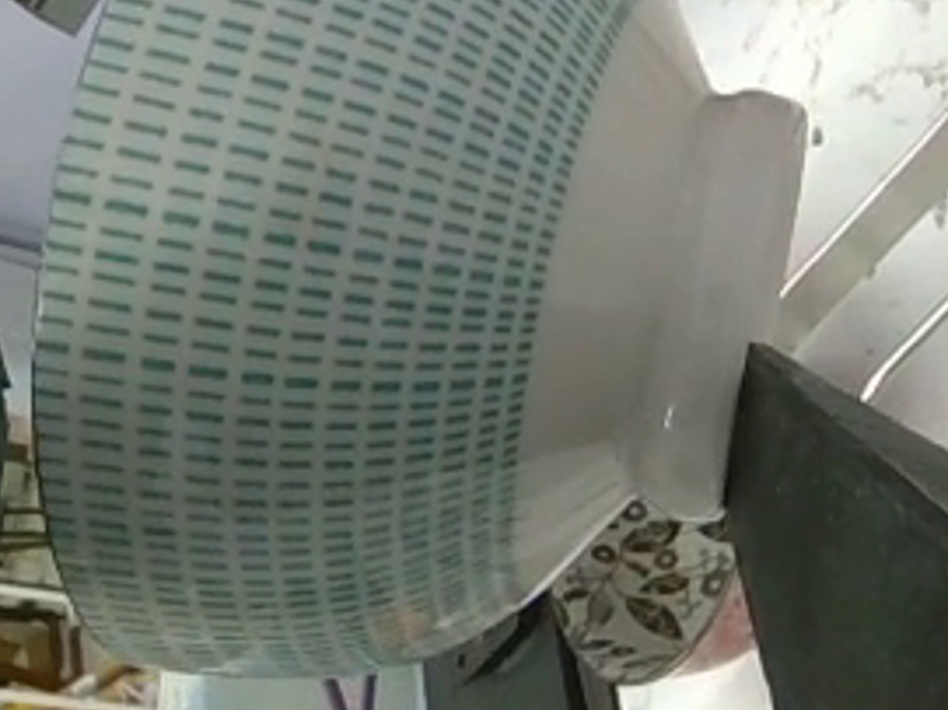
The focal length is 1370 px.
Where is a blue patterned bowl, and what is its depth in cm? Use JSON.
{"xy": [418, 264], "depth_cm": 12.3}
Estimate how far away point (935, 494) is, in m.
0.098
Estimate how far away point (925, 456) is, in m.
0.108
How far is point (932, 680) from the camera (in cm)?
9.2
